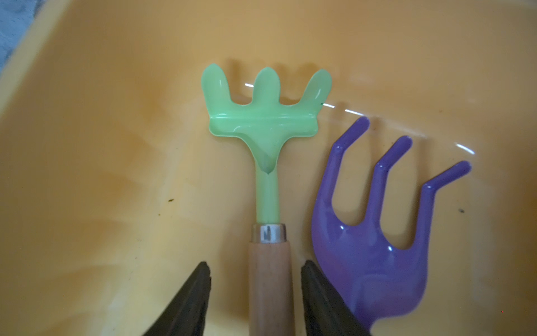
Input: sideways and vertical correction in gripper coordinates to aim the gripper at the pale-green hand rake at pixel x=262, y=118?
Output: 0.2 centimeters right / 6.0 centimeters up
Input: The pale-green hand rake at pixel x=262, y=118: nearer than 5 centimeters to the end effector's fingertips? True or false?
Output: false
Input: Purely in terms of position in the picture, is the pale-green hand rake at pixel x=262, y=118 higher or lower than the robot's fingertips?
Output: higher
